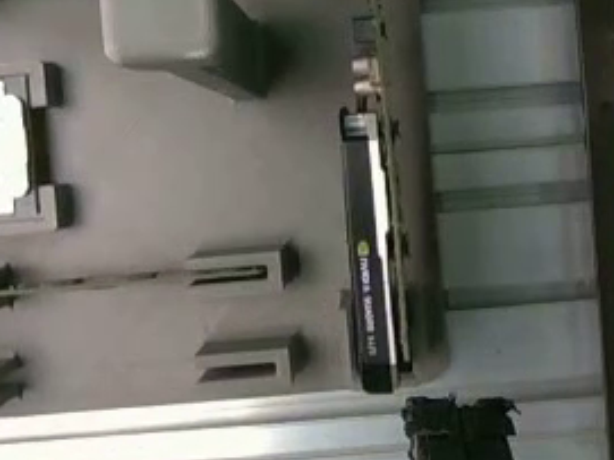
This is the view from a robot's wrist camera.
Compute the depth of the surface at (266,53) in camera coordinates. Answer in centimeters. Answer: 35.0 centimeters
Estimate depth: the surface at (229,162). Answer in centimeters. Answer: 35.5 centimeters
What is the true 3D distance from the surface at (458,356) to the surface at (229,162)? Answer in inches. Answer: 4.7 inches
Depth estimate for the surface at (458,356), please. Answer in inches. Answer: 14.1 inches
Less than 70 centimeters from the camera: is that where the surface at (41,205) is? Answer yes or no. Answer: yes
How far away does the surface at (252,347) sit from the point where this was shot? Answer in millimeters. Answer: 343 millimeters
